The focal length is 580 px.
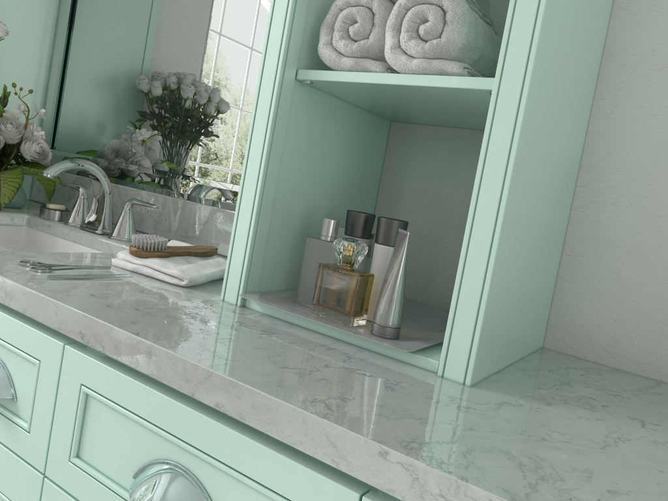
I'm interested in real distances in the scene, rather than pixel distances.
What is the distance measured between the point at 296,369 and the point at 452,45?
0.56 metres

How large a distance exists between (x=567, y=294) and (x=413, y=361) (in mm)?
461

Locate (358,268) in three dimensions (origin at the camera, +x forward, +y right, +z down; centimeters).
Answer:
(112, 5, 8)

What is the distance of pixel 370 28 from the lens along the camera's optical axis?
39.7 inches

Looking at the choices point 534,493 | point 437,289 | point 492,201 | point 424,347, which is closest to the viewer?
point 534,493

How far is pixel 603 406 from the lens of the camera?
33.5 inches

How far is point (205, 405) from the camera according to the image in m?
0.76

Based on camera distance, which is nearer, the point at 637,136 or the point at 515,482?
the point at 515,482

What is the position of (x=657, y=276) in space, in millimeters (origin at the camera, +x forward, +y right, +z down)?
(1091, 611, 96)

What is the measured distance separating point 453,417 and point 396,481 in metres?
0.15

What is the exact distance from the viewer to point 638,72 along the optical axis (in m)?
1.13

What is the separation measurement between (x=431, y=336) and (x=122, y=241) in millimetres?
994

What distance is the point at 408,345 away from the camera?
0.90m

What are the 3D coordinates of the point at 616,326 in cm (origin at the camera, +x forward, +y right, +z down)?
(112, 55, 20)

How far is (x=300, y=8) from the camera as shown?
3.45 feet

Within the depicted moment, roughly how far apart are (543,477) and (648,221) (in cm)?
71

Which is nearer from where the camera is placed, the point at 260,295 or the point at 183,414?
the point at 183,414

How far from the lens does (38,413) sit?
0.91m

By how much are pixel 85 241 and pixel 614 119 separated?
1393 mm

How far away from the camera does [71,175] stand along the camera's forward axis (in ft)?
6.85

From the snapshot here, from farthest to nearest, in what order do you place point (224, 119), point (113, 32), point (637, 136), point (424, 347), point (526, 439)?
point (113, 32) > point (224, 119) > point (637, 136) > point (424, 347) > point (526, 439)

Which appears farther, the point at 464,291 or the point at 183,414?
the point at 464,291

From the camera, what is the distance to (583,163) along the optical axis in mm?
1171
